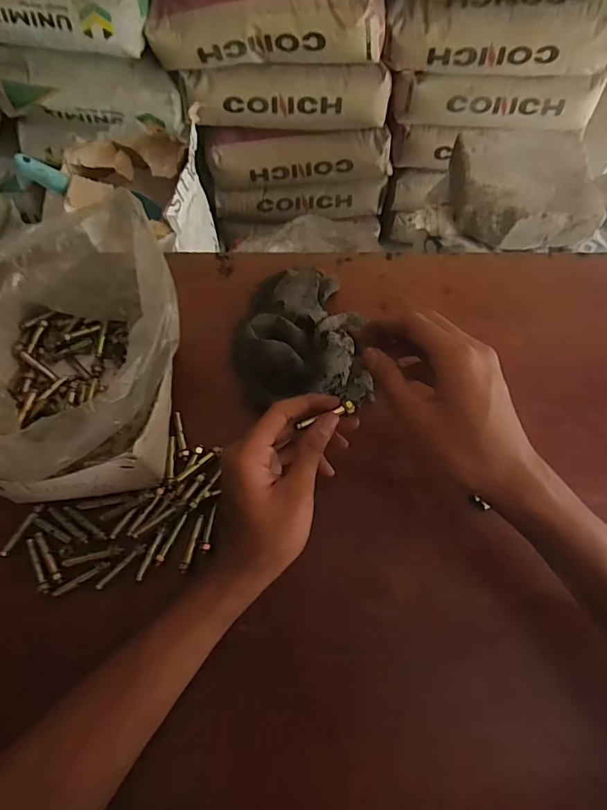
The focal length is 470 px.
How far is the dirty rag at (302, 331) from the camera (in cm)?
43.8
